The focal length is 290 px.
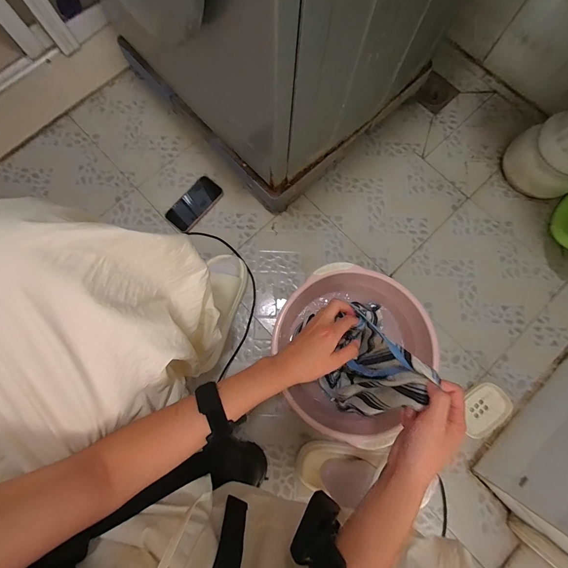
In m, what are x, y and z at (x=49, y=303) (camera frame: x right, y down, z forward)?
(-0.189, 0.016, 0.234)

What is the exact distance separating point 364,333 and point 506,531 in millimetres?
496

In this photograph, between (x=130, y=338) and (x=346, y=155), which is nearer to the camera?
(x=130, y=338)

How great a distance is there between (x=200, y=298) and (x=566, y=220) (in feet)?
3.423

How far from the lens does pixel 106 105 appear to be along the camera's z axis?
0.756 metres

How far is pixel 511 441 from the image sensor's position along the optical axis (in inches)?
23.01

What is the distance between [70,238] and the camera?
0.237 metres

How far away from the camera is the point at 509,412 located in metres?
0.615

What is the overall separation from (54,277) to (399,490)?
383 millimetres

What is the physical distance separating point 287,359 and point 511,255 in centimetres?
65.2

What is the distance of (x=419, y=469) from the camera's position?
12.01 inches

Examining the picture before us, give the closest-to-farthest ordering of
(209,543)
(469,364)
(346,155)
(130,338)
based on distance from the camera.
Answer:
1. (130,338)
2. (209,543)
3. (469,364)
4. (346,155)

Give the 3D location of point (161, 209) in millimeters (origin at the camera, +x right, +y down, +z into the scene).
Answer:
(-301, -184, 711)

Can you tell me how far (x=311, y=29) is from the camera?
0.321 metres

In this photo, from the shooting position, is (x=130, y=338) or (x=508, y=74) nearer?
(x=130, y=338)

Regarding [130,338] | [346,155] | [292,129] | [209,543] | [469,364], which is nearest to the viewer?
[130,338]

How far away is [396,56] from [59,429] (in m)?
0.717

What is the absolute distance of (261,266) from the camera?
70.7 centimetres

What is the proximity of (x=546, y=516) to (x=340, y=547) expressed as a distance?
0.369 metres

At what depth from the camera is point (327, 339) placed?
39.0cm

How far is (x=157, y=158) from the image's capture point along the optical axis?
74.0cm

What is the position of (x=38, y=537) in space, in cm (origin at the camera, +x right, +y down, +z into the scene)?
(-17.8, 18.3, 21.2)

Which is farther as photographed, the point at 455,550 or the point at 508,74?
the point at 508,74
